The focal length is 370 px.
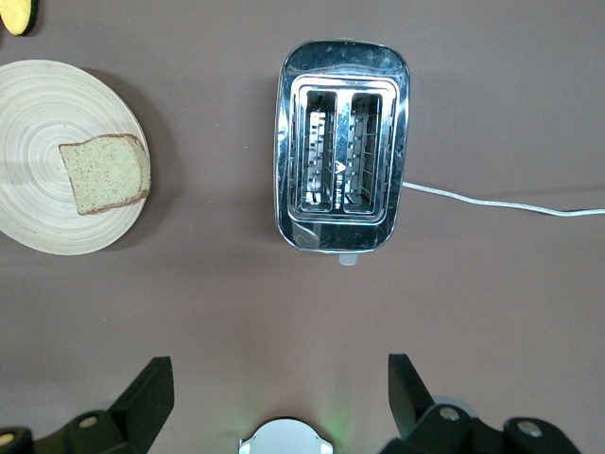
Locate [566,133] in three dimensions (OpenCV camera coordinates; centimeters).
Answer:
(43.3, -15.6, 59.8)

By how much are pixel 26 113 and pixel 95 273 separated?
285mm

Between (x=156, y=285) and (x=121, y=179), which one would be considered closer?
(x=121, y=179)

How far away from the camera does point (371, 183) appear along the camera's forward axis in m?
0.48

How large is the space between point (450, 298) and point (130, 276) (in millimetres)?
583

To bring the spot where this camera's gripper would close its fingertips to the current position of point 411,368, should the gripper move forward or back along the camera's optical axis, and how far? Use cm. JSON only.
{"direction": "back", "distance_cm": 3.1}

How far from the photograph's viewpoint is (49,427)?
0.73m

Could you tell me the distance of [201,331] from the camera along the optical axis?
68.3 cm

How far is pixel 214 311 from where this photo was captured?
2.209 feet

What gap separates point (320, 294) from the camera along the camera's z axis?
0.67 m

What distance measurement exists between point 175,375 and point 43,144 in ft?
1.55

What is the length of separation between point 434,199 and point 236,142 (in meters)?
0.35

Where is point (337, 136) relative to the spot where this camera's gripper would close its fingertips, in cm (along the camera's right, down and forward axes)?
(4.8, -16.7, 26.2)

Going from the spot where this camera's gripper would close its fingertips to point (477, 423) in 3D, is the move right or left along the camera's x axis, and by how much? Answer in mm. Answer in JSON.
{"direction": "right", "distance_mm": 60}

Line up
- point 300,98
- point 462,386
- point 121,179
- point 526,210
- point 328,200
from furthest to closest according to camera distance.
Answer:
point 462,386 → point 526,210 → point 121,179 → point 328,200 → point 300,98

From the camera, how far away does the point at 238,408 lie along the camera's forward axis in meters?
0.72

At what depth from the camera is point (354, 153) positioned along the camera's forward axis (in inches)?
20.52

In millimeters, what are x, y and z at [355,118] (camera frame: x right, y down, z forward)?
(73, -157, 522)

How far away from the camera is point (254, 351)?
0.69 m

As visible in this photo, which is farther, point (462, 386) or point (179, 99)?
point (462, 386)

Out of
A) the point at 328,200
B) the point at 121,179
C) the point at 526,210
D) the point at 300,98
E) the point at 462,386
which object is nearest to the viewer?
the point at 300,98

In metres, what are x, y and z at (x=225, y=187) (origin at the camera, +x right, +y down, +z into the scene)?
(-0.135, -0.069, 0.621)

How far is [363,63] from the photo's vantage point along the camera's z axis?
0.41 meters

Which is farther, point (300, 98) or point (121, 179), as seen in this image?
point (121, 179)

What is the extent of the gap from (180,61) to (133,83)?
0.278 feet

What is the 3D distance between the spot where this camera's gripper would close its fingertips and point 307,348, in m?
0.55

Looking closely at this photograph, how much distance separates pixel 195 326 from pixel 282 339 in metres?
0.16
